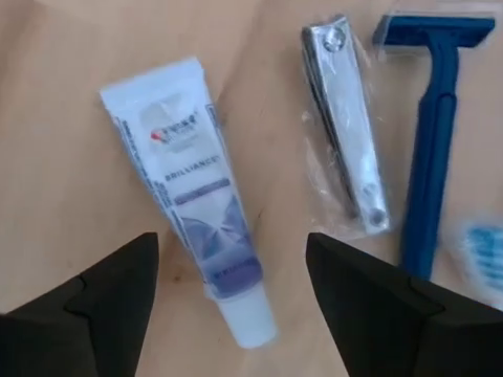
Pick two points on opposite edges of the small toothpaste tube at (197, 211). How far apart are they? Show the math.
True size ≈ 10.7 cm
Endpoints: (148, 72), (246, 348)
Size in pixels = √((246 − 148)² + (348 − 72)²) = 293 px
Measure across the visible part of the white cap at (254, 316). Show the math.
True size ≈ 1.7 cm
Endpoints: (229, 326), (271, 310)
Size in pixels = √((271 − 229)² + (326 − 310)²) = 45 px
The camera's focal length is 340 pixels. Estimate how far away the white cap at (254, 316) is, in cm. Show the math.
Distance from the camera = focal length × true size ÷ size in pixels = 340 × 1.7 ÷ 45 = 12.8 cm
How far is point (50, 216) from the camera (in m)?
0.122
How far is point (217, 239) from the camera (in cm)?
11.2
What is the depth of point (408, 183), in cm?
13.7
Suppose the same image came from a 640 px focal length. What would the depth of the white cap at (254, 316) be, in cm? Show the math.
Distance from the camera = focal length × true size ÷ size in pixels = 640 × 1.7 ÷ 45 = 24.2 cm
